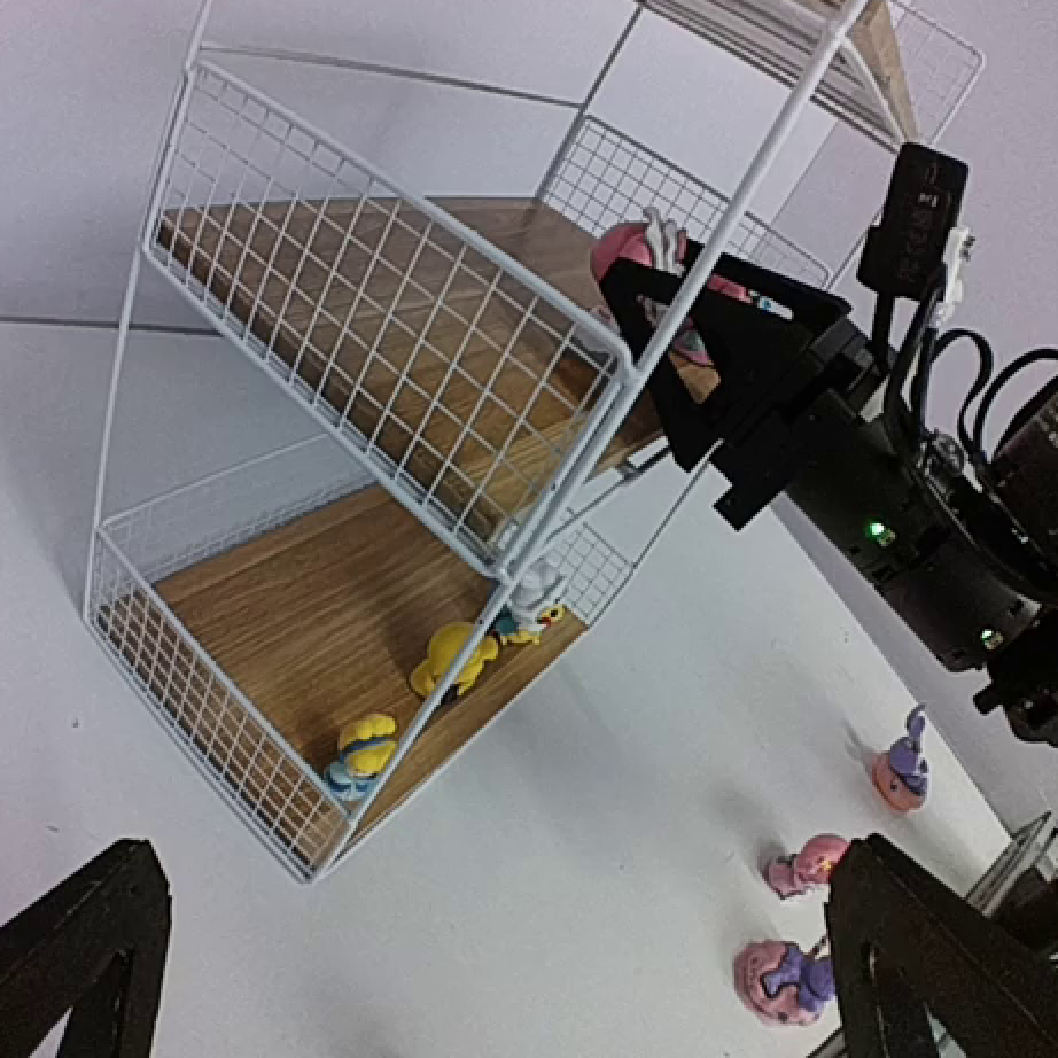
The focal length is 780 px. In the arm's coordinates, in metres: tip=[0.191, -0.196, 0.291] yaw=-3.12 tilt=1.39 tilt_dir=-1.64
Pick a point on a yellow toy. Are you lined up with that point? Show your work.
Yellow toy: at (372, 730)
Going straight down, the gripper lands: below the image
Offset right in the image ≈ 0.041 m
Offset up in the image ≈ 0.182 m
Image right, in the arm's axes = (cos(yaw), sin(yaw)) = (cos(-3.12), sin(-3.12)) = (-1.000, -0.022)
Image up, in the arm's axes = (-sin(yaw), cos(yaw)) = (0.022, -1.000)
Move = offset right × image right + offset up × image up = 0.041 × (-1.000, -0.022) + 0.182 × (0.022, -1.000) = (-0.037, -0.183) m
Goal = tip + move = (0.191, -0.196) + (-0.037, -0.183) = (0.154, -0.379) m
Distance to move = √((-0.037)² + (-0.183)²) = 0.187 m
Lined up (within 0.02 m)? 0.187 ≥ 0.02, so no
